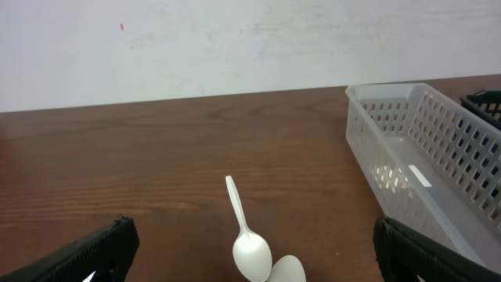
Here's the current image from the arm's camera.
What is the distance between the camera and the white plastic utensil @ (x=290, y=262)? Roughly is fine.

The white plastic utensil @ (x=290, y=262) lies at roughly 25 centimetres from the camera.

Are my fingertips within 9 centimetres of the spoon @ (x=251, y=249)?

No.

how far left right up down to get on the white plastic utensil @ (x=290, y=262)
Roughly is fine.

Relative to where the gripper currently aims, the white plastic utensil @ (x=290, y=262) lies 4 centimetres right and 15 centimetres down.

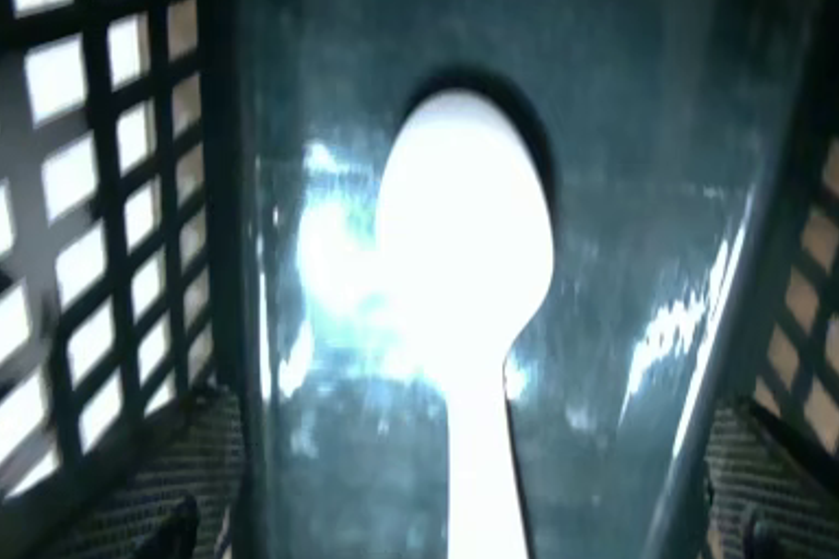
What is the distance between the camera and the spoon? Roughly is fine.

The spoon lies at roughly 13 centimetres from the camera.

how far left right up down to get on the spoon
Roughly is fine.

Relative to where the gripper currently aims, the spoon lies 0 centimetres left and 1 centimetre up.

